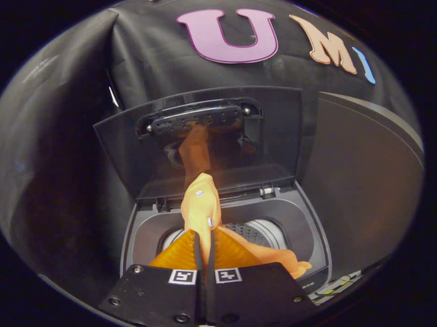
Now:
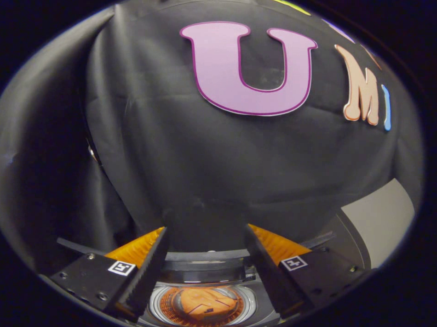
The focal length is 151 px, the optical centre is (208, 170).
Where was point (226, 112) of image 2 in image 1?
[220, 63]
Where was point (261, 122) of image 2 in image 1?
[247, 67]
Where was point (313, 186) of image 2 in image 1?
[305, 115]
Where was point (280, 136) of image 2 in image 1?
[263, 74]
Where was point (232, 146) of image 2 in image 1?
[231, 83]
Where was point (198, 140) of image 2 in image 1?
[206, 81]
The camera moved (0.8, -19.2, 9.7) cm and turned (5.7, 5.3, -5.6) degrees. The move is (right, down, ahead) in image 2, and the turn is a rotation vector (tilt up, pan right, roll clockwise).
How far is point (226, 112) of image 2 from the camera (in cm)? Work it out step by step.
Same point in image 1: (220, 63)
Lens distortion: too large to triangulate
Depth ≈ 26.8 cm
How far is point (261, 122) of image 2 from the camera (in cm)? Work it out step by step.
Same point in image 1: (247, 67)
Lens distortion: too large to triangulate
Depth ≈ 27.3 cm
